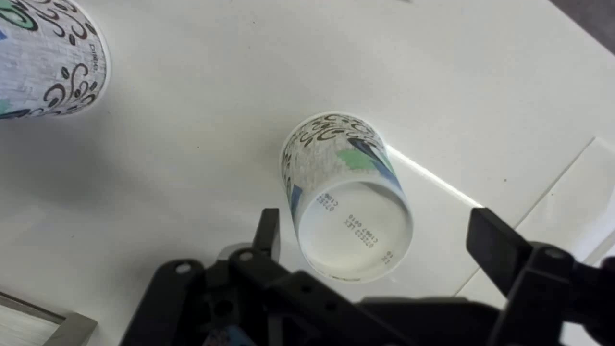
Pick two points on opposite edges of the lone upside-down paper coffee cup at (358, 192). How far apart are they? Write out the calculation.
Real span ≈ 5.9 cm
Opposite edges: (292, 217), (397, 178)
Apparent span = sqrt((397 - 292)^2 + (217 - 178)^2) = 112 px
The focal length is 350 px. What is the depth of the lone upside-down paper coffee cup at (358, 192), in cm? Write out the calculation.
Depth = focal length * real span / apparent span = 350 * 5.9 / 112 = 18.4 cm
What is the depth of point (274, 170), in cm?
29.0
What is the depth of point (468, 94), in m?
0.269
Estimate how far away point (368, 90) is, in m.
0.267
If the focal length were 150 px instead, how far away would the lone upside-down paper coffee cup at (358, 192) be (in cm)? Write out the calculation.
Depth = focal length * real span / apparent span = 150 * 5.9 / 112 = 7.9 cm
